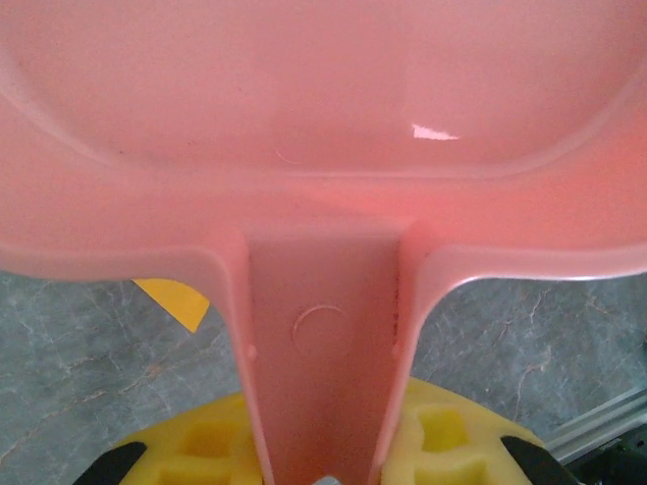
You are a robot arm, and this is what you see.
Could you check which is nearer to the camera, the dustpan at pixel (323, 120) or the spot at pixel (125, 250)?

The spot at pixel (125, 250).

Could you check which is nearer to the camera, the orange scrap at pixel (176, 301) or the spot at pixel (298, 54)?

The spot at pixel (298, 54).

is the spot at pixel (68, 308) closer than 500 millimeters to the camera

Yes.

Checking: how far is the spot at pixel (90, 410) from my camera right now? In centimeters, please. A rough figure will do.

28 centimeters.

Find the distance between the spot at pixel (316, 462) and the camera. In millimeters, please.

71 millimeters.

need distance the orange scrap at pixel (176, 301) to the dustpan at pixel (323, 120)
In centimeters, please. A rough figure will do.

28 centimeters.

